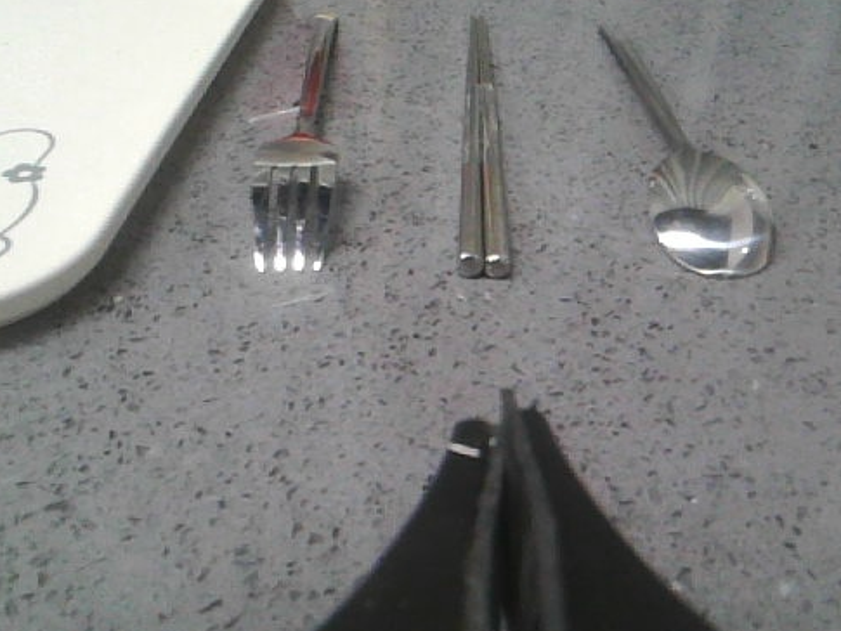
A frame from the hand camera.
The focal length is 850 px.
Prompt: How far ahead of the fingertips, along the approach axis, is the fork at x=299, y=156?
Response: 15.1 cm

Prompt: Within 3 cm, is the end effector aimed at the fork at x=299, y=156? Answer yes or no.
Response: no

